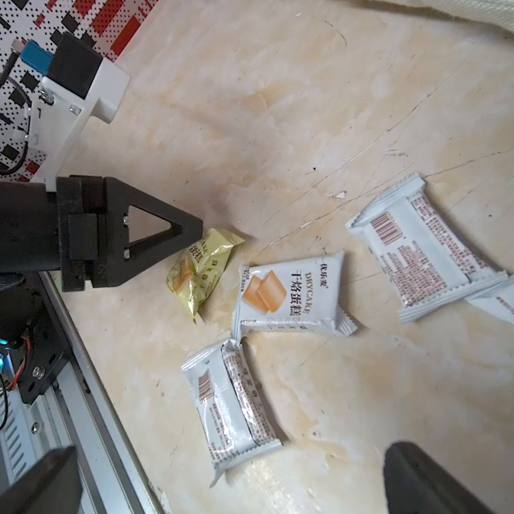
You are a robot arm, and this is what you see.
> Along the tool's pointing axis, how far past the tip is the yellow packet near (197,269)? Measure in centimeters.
That'd be 20.9 centimeters.
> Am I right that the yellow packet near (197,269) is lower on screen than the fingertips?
No.
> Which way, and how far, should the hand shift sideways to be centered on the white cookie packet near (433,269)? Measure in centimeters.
Just about 11.4 centimeters to the right.
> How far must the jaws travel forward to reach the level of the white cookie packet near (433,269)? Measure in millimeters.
Approx. 117 millimeters.
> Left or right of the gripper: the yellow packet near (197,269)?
Looks like left.
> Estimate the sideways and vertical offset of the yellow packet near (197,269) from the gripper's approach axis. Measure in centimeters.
Move the gripper 2.7 centimeters to the left and 4.6 centimeters down.
